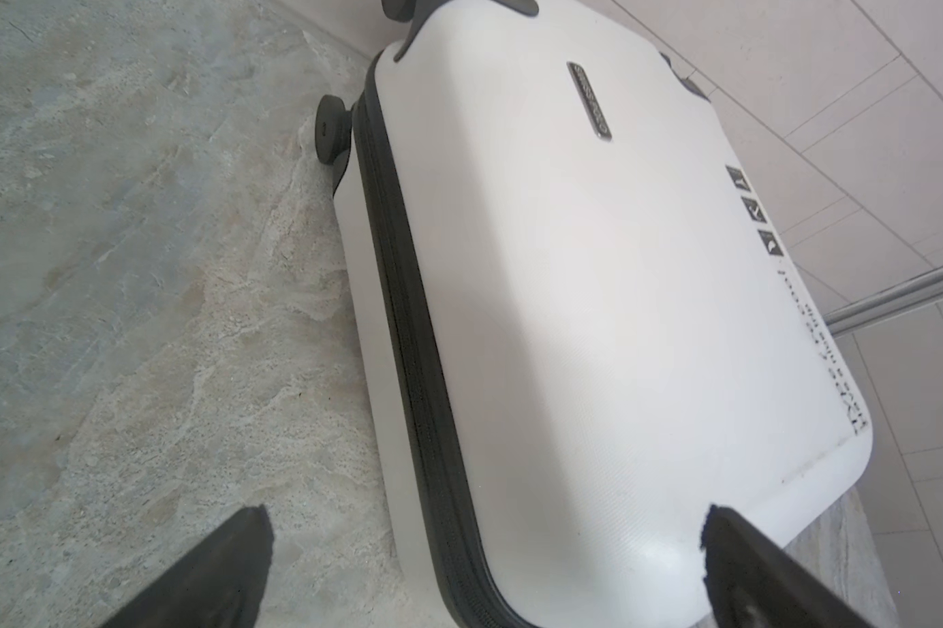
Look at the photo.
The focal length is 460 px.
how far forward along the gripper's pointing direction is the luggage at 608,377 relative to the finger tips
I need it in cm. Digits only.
8.4
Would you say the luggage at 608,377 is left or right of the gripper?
right
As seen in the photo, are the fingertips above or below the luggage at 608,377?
below
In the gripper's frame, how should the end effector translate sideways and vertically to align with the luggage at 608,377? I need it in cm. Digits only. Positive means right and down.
5.1, 3.2
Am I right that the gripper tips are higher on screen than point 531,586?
yes
